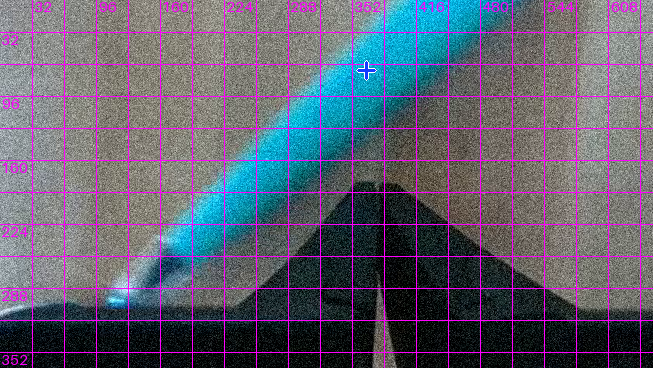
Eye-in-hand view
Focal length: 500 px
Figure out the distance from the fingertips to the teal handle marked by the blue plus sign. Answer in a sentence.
The teal handle marked by the blue plus sign sits 1.3 inches from the gripper's fingertips.

